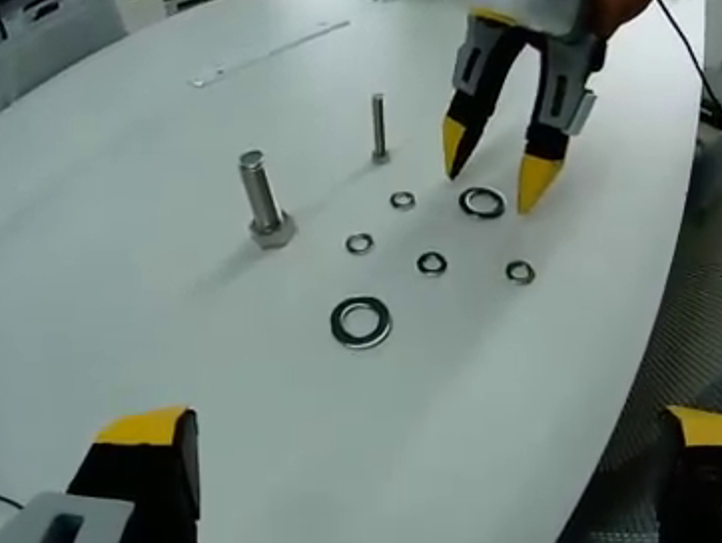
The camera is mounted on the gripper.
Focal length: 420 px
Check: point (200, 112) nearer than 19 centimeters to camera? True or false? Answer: false
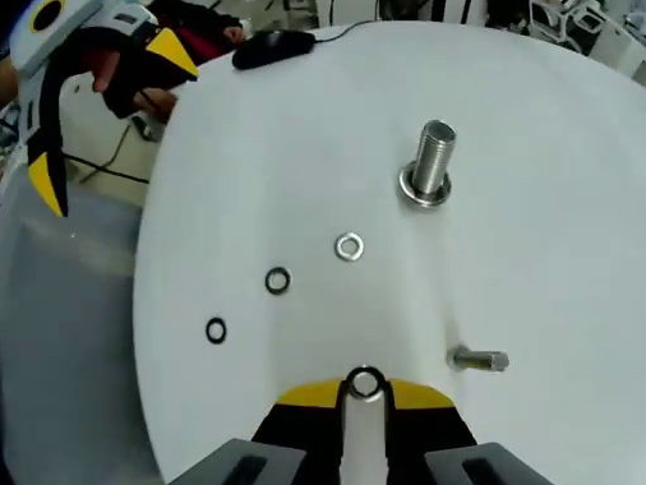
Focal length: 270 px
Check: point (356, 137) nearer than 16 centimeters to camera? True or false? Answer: false
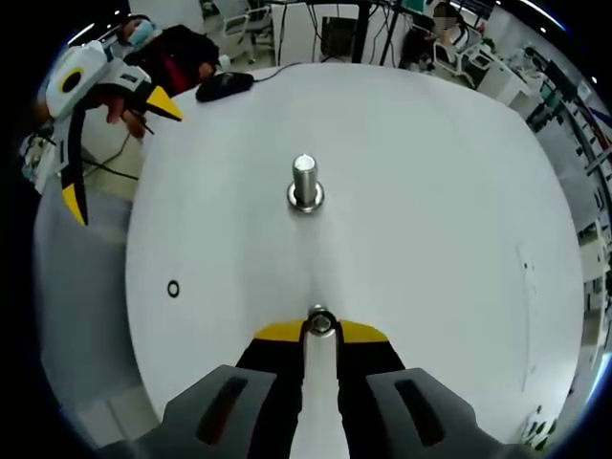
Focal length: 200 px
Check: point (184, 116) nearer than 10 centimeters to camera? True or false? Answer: false
